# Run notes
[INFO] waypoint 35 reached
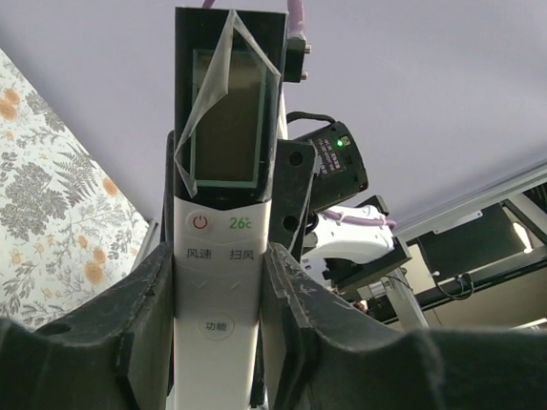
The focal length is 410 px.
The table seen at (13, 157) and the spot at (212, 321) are 61.1 cm apart.
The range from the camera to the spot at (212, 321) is 12.6 cm.
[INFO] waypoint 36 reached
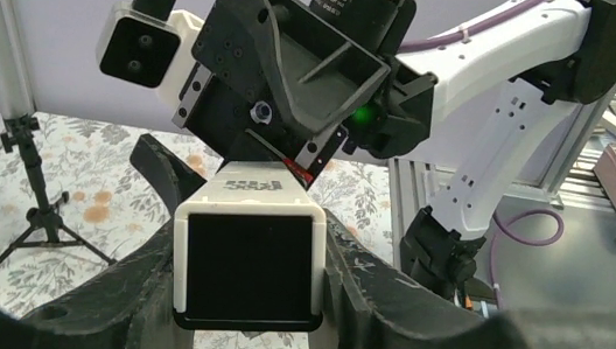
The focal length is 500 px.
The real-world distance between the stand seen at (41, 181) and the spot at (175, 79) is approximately 41.8 cm.
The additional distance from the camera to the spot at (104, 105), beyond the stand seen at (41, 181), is 33.8 cm.
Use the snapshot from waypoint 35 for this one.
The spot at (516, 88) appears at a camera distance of 78.1 cm.
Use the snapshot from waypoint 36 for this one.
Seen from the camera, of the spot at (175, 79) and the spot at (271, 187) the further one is the spot at (175, 79).
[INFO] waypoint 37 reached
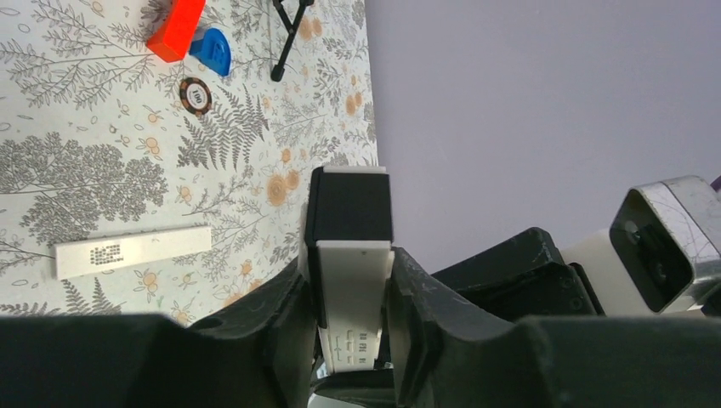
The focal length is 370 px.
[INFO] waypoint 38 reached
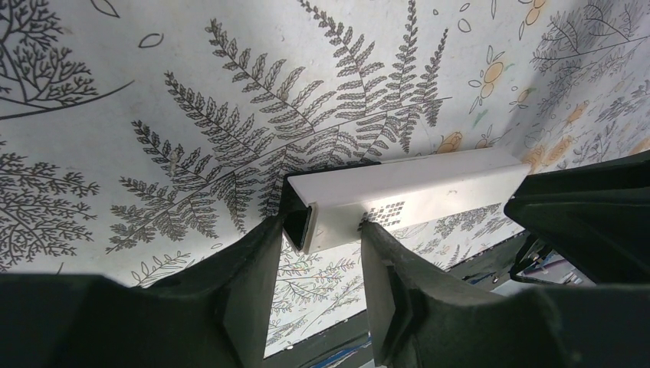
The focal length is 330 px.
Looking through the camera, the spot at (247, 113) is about 11.5 cm away.
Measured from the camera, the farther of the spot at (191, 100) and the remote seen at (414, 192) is the remote seen at (414, 192).
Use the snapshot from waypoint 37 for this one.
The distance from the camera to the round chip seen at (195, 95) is 39.1 cm.
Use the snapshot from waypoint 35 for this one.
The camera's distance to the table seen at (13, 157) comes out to 59.0 cm.
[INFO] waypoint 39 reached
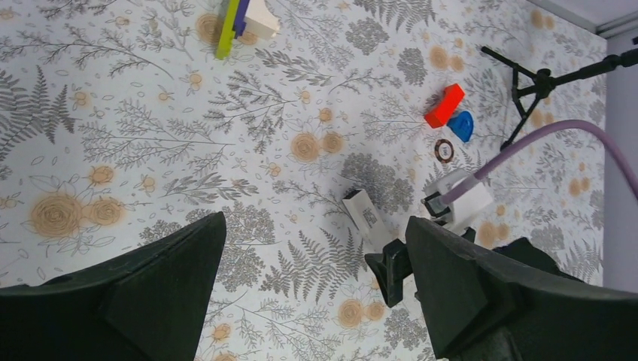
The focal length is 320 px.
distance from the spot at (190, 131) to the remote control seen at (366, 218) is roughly 25.2 cm
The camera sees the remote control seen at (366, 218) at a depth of 44.9 cm.
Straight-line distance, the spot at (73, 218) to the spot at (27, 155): 7.3 cm.
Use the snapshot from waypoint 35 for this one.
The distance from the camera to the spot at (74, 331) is 6.5 cm.
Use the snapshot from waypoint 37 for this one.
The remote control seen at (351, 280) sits 10.5 cm from the camera.
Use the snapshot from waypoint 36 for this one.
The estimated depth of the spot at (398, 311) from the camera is 7.5 cm.
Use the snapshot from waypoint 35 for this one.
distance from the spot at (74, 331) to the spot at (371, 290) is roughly 112.9 cm
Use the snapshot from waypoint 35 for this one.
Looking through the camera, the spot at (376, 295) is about 114.8 cm away.
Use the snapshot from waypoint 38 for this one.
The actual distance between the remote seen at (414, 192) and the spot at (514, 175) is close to 8.1 cm.
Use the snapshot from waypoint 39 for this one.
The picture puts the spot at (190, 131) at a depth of 37.4 cm.
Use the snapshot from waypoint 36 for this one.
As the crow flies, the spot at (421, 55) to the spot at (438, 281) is 34.8 cm.
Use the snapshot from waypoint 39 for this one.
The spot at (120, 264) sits 8.7 cm from the camera.
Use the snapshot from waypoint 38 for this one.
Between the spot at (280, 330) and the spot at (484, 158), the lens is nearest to the spot at (484, 158).
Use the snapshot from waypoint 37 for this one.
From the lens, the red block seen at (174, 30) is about 34.3 cm away.
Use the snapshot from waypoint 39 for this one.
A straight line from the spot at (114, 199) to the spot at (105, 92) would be 11.4 cm long.
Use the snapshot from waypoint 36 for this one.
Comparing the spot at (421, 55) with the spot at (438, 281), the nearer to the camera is the spot at (421, 55).
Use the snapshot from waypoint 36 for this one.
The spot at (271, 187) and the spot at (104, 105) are 94.0 cm apart.
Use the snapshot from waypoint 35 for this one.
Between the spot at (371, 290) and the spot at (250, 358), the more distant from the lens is the spot at (371, 290).
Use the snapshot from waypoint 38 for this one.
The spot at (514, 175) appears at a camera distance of 19.3 cm.
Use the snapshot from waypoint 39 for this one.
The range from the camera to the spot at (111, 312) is 6.9 cm.
